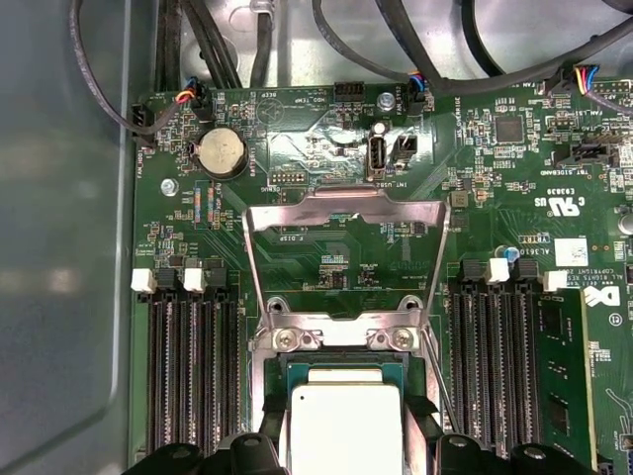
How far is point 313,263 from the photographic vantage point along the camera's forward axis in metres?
0.17

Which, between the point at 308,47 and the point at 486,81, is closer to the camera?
the point at 486,81

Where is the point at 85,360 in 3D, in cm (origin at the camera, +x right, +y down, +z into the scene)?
(-8.3, 4.2, 14.0)

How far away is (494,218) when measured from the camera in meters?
0.16

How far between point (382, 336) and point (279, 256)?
5.3 centimetres

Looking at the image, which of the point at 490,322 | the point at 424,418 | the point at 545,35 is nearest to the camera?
the point at 424,418

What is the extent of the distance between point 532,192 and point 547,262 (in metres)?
0.03

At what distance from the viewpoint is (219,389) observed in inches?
6.29

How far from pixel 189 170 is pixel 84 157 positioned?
1.61 inches

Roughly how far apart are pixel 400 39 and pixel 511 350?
0.12 m

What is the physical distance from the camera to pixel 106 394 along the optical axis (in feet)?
0.50

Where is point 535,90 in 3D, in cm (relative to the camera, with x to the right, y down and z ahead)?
(9.5, -6.6, 16.6)

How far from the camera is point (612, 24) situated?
18.1 cm

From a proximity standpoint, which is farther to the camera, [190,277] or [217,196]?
[217,196]

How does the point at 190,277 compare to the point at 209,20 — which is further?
the point at 209,20

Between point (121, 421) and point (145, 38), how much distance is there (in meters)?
0.17

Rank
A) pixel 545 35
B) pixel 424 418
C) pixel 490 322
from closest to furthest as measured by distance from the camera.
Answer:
pixel 424 418 → pixel 490 322 → pixel 545 35

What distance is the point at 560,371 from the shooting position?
0.452 feet

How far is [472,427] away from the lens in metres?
0.15

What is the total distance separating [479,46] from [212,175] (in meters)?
0.13

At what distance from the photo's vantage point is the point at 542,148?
0.539 feet

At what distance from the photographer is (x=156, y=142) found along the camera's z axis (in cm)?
17.2

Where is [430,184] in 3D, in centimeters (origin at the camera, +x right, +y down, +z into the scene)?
(4.9, -2.5, 16.5)
